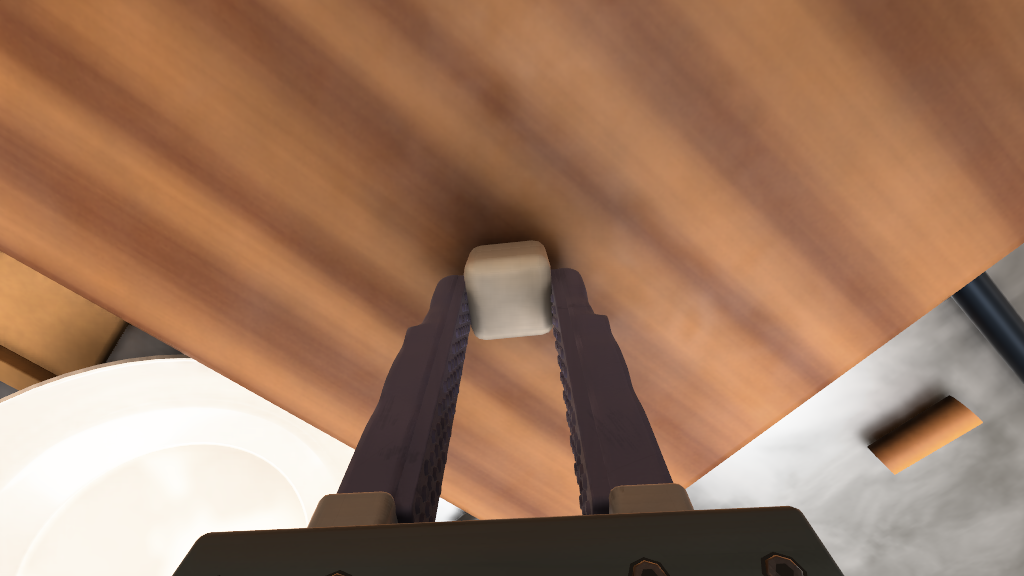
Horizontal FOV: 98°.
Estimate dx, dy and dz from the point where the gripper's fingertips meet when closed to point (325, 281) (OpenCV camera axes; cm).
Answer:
(-7.7, -0.4, 1.8)

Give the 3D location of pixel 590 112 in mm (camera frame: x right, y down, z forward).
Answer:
(27, -61, 156)

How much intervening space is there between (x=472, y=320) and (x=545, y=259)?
33 mm

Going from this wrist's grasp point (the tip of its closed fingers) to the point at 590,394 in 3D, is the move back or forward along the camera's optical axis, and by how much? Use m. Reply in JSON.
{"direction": "back", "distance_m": 0.071}

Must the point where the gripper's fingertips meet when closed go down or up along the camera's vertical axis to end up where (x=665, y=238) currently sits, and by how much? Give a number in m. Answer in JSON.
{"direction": "up", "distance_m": 0.021}

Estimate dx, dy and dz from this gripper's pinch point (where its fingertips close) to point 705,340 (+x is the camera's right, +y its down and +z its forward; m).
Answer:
(0.084, 0.021, 0.025)

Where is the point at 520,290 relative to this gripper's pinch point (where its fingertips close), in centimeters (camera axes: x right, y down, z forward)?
(0.4, -0.1, -1.7)

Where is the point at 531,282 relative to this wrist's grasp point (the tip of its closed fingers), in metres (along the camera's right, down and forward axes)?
(0.007, -0.003, -0.018)

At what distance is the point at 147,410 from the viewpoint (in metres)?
0.234

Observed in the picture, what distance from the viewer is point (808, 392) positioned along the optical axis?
0.203 meters

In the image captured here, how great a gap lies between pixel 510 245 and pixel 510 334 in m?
0.034

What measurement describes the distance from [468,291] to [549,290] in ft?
0.091

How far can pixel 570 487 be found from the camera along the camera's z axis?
0.232 meters

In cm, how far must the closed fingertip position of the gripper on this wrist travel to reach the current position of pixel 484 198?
3.7

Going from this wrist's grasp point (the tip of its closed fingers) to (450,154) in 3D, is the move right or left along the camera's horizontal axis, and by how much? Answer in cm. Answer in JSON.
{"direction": "left", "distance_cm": 2.2}

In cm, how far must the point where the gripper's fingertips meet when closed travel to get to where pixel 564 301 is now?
3.4

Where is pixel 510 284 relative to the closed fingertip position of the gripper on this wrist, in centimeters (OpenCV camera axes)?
(0.0, -0.3, -1.8)

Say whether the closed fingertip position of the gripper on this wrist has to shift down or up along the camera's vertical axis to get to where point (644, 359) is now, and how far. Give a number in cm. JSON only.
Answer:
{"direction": "down", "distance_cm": 3.0}

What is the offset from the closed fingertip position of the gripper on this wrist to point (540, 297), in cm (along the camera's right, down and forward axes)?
(1.0, 0.2, -1.6)

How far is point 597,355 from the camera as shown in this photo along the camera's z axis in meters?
0.110
